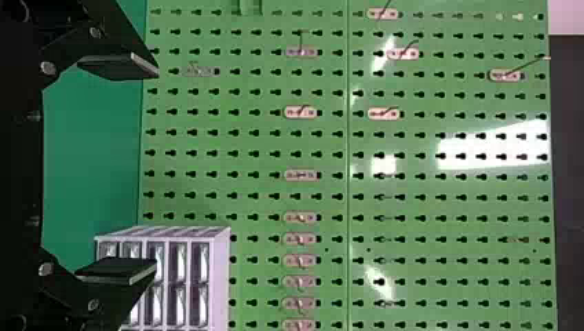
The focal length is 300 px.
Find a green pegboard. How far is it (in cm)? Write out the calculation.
Pixel: (429, 197)
Opposite edges: (142, 165), (550, 165)
Size in the image = 550 - 142 = 408 px
True size ~ 98.7 cm
Distance from the camera = focal length * true size / size in the image = 300 * 98.7 / 408 = 72.6 cm
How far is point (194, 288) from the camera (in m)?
0.55
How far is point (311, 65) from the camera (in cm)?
72.5
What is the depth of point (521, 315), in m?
0.70
